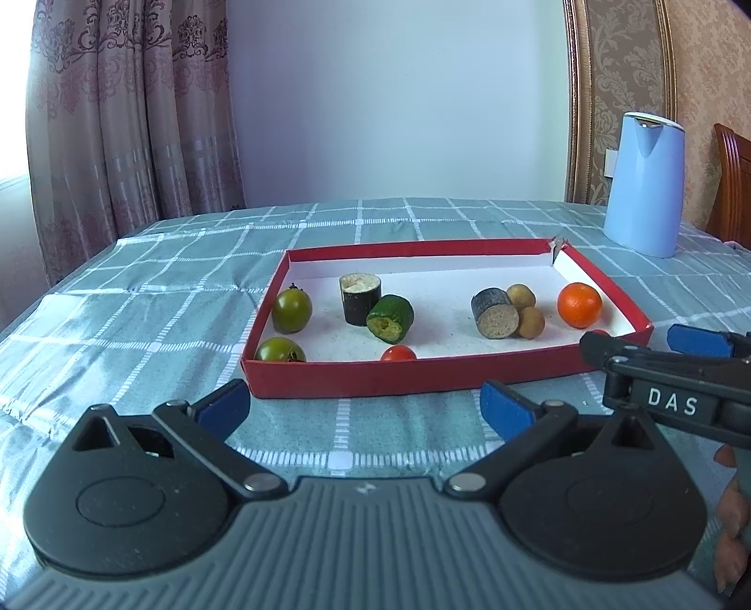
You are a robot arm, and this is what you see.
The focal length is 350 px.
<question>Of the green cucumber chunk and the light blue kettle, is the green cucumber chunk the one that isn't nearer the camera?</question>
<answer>no</answer>
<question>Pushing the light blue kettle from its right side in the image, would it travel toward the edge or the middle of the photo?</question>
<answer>the middle</answer>
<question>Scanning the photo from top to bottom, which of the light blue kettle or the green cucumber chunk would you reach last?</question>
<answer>the green cucumber chunk</answer>
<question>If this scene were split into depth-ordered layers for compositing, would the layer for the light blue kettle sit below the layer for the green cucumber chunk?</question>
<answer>yes</answer>
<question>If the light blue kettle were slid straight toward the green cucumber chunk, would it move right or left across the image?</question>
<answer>left</answer>
